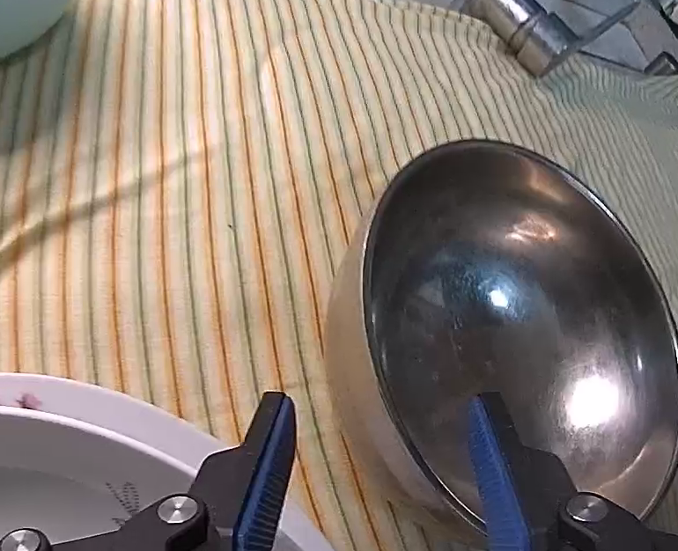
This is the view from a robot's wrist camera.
Prompt: What's the distance to point [97, 310] from the camera position?
A. 18 cm
B. 9 cm
Response: A. 18 cm

Prompt: Give the depth of point [76, 196] relative to the camera.
A. 9 cm
B. 19 cm
Response: B. 19 cm

Prompt: Is the gap between the camera and point [57, 114] smaller than 30 cm?
A. Yes
B. No
Response: A. Yes

